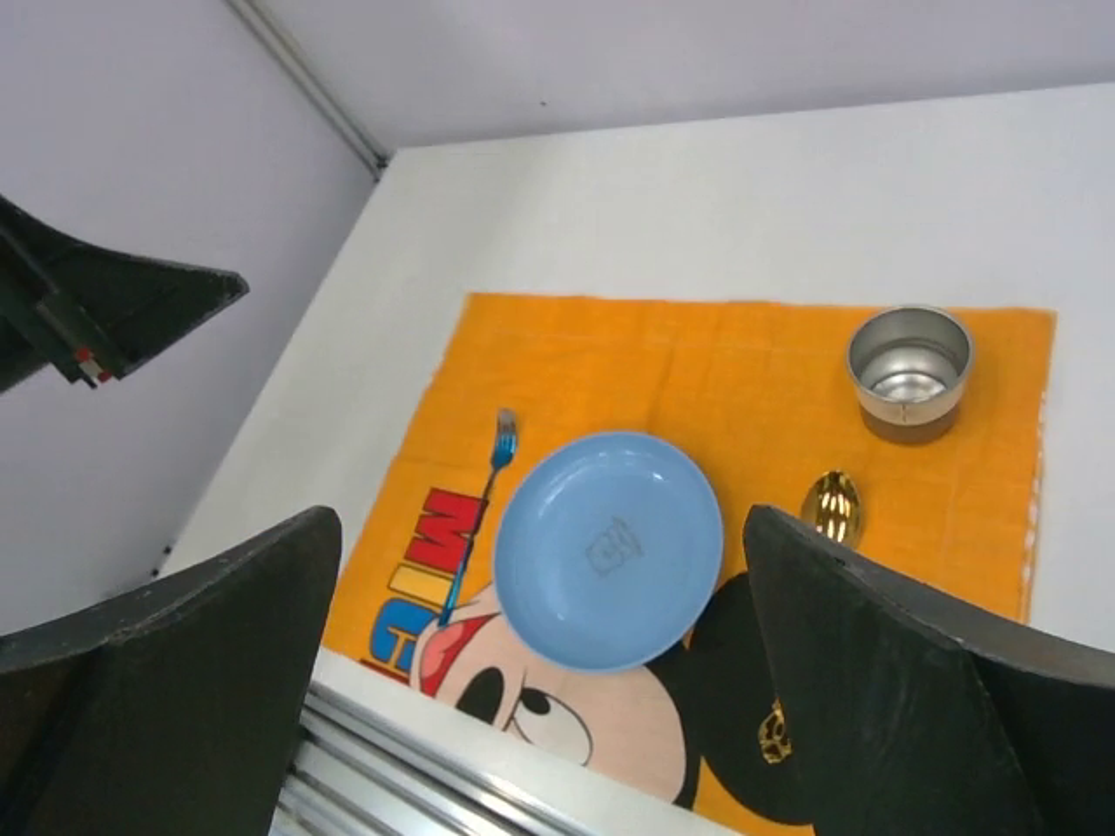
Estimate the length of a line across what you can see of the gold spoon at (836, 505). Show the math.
True span ≈ 4.0 cm
Edge pixels: (808, 491), (861, 517)
Span in pixels = √((861 − 808)² + (517 − 491)²) = 59 px
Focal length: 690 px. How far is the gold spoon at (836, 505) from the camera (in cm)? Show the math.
Distance = focal length × true span ÷ span in pixels = 690 × 4.0 ÷ 59 = 46.8 cm
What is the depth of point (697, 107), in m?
0.773
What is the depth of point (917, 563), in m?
0.467
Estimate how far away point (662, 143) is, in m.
0.783
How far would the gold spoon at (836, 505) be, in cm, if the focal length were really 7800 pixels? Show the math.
Distance = focal length × true span ÷ span in pixels = 7800 × 4.0 ÷ 59 = 528.8 cm
